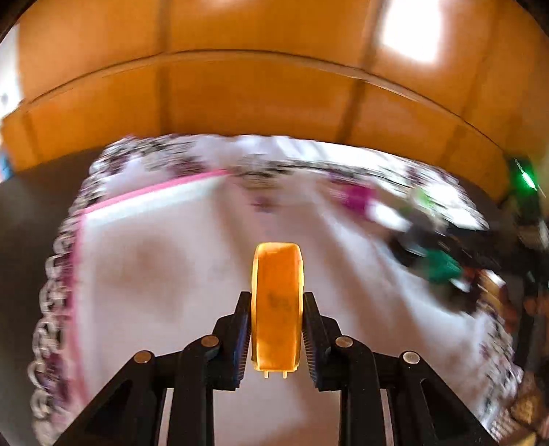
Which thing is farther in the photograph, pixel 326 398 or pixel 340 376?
pixel 326 398

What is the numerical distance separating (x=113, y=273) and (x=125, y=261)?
0.74 inches

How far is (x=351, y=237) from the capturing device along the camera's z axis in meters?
0.261

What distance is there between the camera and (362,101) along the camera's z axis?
41.2 centimetres

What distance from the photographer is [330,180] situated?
33.4 cm

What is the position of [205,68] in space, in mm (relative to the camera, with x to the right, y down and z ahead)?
(-123, -280, 319)

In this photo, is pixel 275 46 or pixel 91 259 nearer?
pixel 91 259

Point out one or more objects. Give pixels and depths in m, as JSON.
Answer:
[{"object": "orange-yellow plastic case", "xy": [276, 306], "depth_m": 0.101}, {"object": "pink-rimmed tray", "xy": [149, 196], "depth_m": 0.227}]

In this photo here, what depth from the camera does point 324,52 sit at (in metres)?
0.323

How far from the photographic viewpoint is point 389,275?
23.3 cm

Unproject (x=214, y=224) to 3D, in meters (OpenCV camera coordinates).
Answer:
(-0.064, 0.001, 0.236)

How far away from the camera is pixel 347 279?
220 millimetres

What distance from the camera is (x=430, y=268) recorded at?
0.808 feet

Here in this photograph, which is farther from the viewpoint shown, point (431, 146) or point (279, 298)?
point (431, 146)

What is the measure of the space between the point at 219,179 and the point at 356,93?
0.356m

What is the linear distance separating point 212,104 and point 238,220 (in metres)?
0.276

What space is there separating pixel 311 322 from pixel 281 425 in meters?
0.116

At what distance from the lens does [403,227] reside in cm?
29.5
